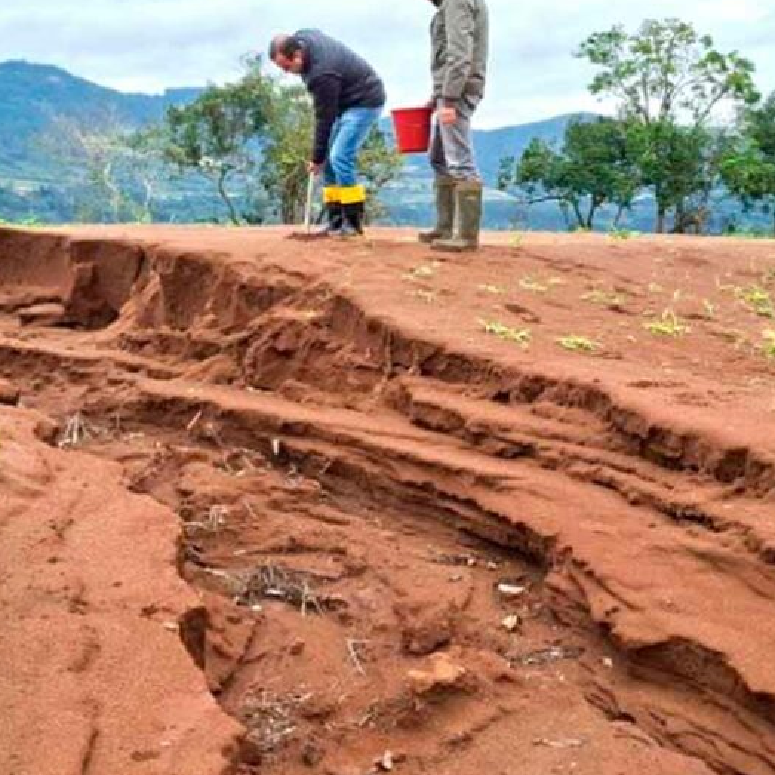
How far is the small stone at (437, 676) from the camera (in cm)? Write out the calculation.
Edge pixels: (406, 679), (467, 667)
True size ≈ 19.4 cm
Size in pixels = √((467 − 406)² + (679 − 667)²) = 62 px
Focal length ≈ 1180 px
Depth = focal length × true size / size in pixels = 1180 × 19.4 / 62 = 369.2 cm
